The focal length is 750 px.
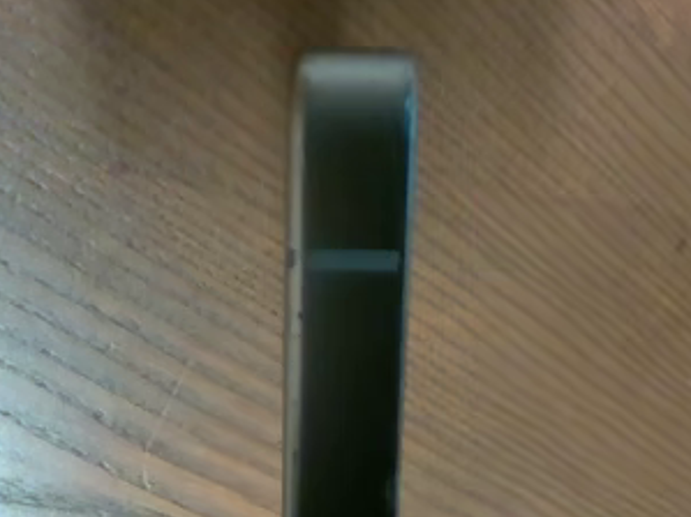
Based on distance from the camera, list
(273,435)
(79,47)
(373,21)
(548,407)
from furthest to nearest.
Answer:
(548,407) → (273,435) → (373,21) → (79,47)

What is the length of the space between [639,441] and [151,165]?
0.192 meters

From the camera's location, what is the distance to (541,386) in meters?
0.234

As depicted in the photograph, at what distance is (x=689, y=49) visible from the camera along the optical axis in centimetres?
21.7

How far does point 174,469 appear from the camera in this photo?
19.3 cm

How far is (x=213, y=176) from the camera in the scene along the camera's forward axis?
175 mm

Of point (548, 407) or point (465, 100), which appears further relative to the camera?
point (548, 407)

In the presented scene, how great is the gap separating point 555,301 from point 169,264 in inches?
4.55

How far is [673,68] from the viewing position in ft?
0.711

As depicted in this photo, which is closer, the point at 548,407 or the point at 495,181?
the point at 495,181

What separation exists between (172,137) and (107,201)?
2.0cm

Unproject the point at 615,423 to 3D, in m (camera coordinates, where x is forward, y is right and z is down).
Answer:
(0.252, 0.092, 0.056)

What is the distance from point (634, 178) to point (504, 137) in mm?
48

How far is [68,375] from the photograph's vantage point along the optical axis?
0.175 meters

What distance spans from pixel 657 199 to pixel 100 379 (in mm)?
168

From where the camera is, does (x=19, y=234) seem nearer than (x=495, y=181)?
Yes

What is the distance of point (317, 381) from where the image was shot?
0.067 m

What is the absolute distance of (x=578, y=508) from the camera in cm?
25.8

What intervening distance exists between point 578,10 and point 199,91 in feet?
0.331

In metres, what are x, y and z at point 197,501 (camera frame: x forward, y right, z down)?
(0.199, -0.040, 0.066)

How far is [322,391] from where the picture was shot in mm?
67

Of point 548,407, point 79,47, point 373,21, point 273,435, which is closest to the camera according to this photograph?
point 79,47

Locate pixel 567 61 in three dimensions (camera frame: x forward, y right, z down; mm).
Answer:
(202, 58, -52)
